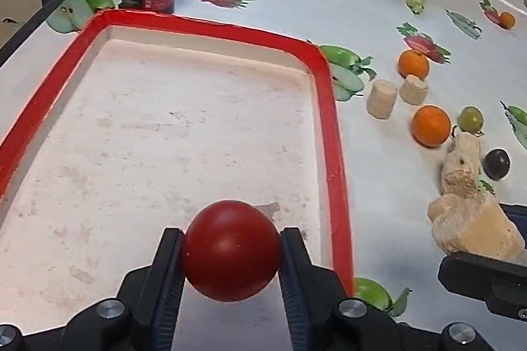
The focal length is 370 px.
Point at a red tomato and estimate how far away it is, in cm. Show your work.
Pixel: (230, 244)
Opposite edges: (202, 294), (258, 210)
Size in the image = √((258 - 202)² + (294 - 210)²) = 101 px
True size ≈ 3.1 cm
Depth = focal length × true size / size in the image = 370 × 3.1 / 101 = 11.4 cm
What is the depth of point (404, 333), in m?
0.070
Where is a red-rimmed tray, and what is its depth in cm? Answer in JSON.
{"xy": [174, 79], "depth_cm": 29.9}
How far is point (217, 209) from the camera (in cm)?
11.2
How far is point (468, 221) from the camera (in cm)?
11.6
